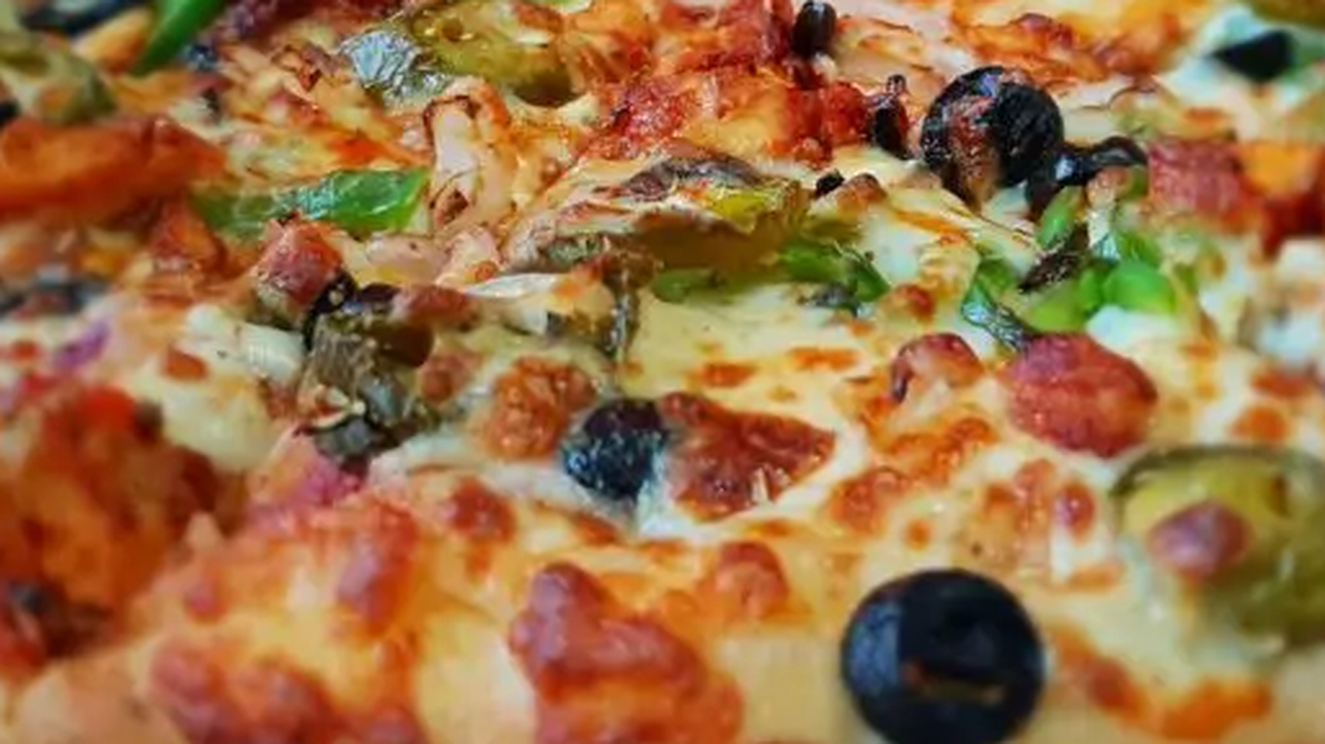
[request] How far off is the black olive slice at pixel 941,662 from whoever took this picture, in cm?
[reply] 36.1 centimeters
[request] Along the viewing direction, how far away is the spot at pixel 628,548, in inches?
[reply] 15.0 inches
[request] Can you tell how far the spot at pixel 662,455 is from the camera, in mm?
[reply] 388 millimeters
